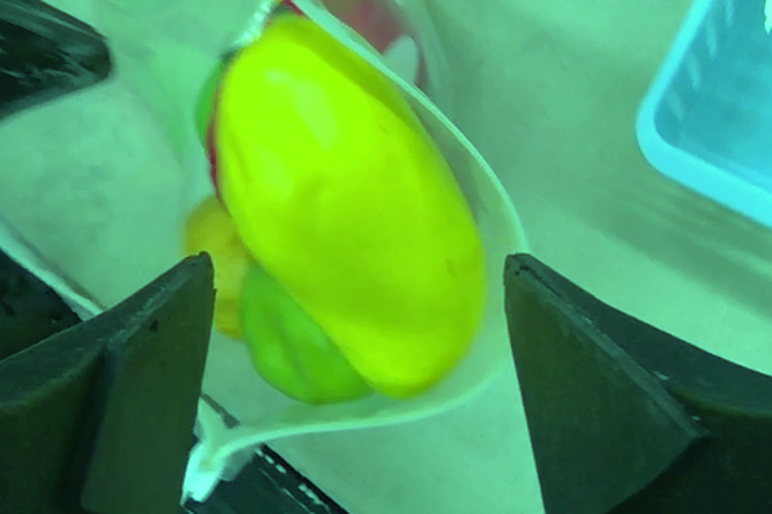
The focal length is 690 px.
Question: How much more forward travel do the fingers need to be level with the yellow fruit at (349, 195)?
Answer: 0.034 metres.

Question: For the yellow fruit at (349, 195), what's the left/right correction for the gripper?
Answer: Left 0.003 metres.

